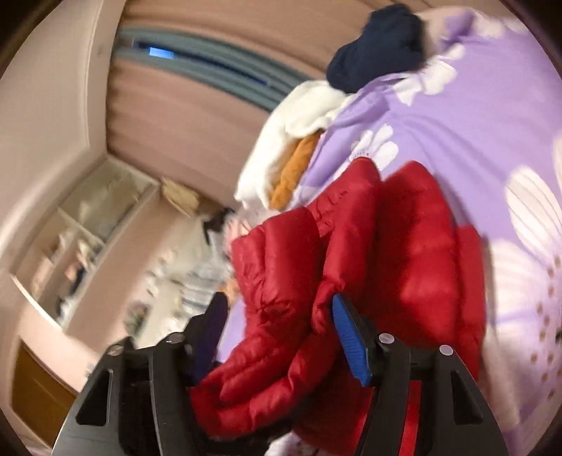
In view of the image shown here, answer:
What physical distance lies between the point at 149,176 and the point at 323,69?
1.72 metres

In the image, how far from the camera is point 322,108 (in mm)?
524

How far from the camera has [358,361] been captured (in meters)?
0.07

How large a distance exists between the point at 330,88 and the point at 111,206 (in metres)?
1.92

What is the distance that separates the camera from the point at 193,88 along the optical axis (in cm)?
111.2

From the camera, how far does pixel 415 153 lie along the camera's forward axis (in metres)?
0.25

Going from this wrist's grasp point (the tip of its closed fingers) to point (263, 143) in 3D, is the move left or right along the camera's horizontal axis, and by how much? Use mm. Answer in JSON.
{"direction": "left", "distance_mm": 59}

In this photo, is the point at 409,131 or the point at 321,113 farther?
the point at 321,113

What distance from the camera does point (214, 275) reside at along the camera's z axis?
1.30 m

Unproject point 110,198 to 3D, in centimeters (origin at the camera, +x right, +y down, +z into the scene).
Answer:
(-150.6, -37.7, 147.0)

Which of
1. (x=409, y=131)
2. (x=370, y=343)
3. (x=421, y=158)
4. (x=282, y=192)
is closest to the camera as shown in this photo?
(x=370, y=343)

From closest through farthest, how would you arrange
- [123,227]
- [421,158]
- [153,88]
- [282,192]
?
[421,158] → [282,192] → [153,88] → [123,227]

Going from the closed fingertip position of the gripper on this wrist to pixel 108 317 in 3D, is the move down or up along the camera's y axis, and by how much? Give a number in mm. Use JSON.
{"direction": "down", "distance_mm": 559}

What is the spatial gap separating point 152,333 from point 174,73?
69.29 inches

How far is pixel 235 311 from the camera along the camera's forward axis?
0.88 metres

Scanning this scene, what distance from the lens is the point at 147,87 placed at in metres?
1.09

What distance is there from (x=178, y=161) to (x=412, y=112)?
175.9 centimetres

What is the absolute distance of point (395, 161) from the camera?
0.30 meters

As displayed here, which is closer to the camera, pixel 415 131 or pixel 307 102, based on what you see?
pixel 415 131

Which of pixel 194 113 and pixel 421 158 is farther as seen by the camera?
pixel 194 113

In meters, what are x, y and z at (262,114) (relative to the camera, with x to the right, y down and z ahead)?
(-0.116, -0.811, 1.227)

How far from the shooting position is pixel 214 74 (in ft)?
3.38

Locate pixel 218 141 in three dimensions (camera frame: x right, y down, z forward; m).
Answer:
(-0.455, -0.728, 1.420)

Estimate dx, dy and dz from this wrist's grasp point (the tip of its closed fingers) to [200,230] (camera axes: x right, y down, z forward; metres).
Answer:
(-0.666, -0.122, 1.588)

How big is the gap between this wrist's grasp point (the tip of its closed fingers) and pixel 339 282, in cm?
3.6

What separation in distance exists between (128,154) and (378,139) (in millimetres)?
2132

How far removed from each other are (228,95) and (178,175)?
0.88m
